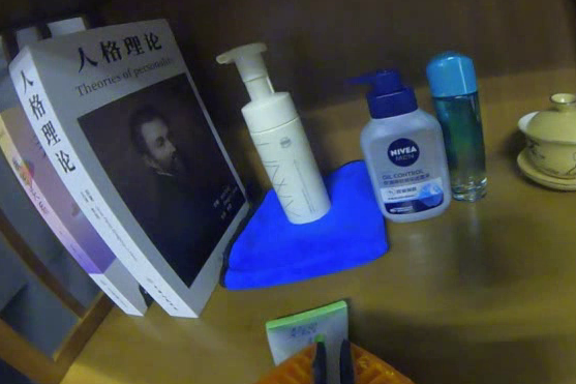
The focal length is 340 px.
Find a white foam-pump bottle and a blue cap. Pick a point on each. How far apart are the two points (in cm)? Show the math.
White foam-pump bottle: pixel (280, 139), depth ≈ 25.4 cm
Blue cap: pixel (451, 77), depth ≈ 20.5 cm
Offset across the image ≈ 12.9 cm
Depth offset = 25.4 - 20.5 = 4.9 cm
Distance = √(offset across the image² + depth offset²) = √(12.9² + 4.9²) = 13.8 cm
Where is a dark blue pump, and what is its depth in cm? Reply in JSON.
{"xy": [401, 154], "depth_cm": 23.4}
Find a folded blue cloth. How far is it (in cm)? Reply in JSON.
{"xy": [306, 242], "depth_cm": 25.6}
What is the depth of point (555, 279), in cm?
17.9
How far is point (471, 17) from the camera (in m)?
0.249
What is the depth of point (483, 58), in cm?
27.3
